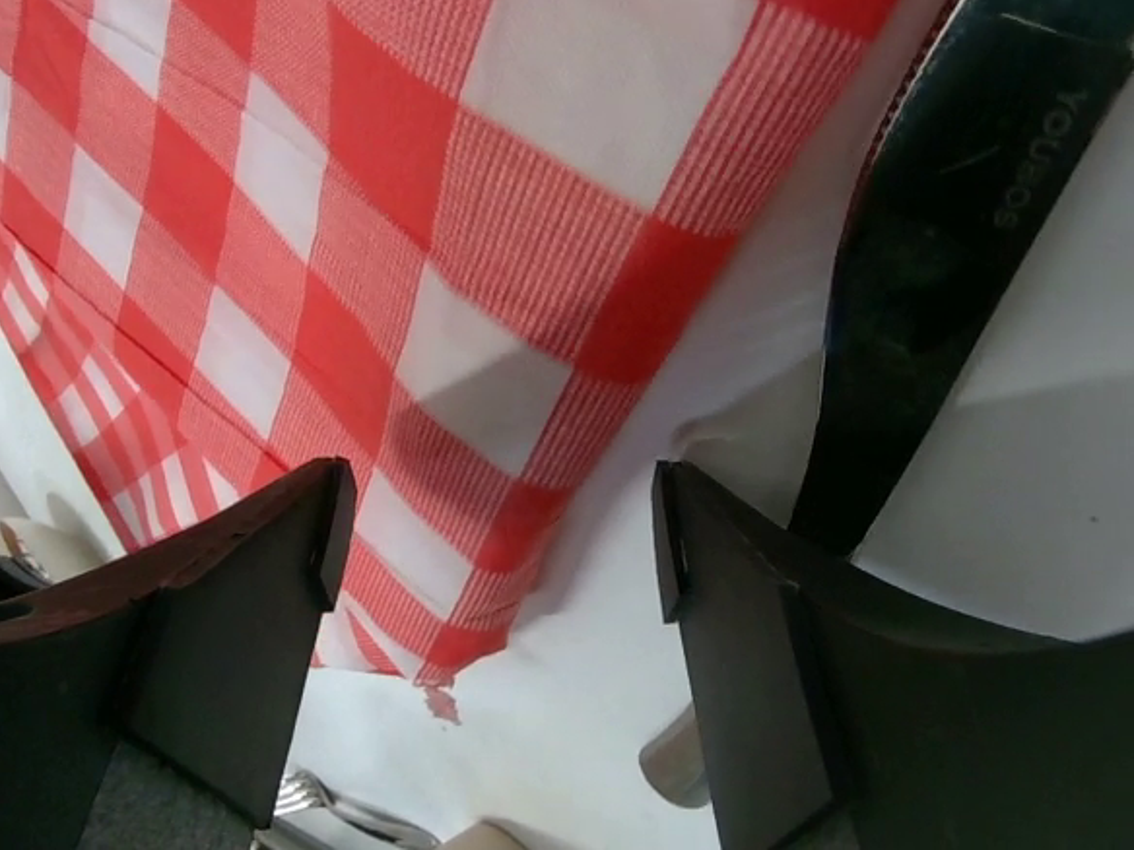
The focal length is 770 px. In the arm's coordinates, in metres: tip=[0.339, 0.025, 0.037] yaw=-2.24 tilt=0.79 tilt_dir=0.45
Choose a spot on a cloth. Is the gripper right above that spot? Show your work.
Cloth: pixel (354, 94)
Spot straight below the gripper: (509, 470)
Error right in the picture ≈ -0.038 m
Error up in the picture ≈ 0.066 m
Picture right, in the arm's axes = (cos(yaw), sin(yaw)) = (cos(-2.24), sin(-2.24)) = (-0.620, -0.784)
Picture up, in the arm's axes = (-sin(yaw), cos(yaw)) = (0.784, -0.620)
Move = error right · picture right + error up · picture up = -0.038 · (-0.620, -0.784) + 0.066 · (0.784, -0.620) = (0.075, -0.011) m
Goal = tip + move = (0.339, 0.025) + (0.075, -0.011) = (0.414, 0.014) m
Distance to move = √(0.075² + (-0.011)²) = 0.076 m
Lined up (within 0.02 m)? 0.076 ≥ 0.02, so no
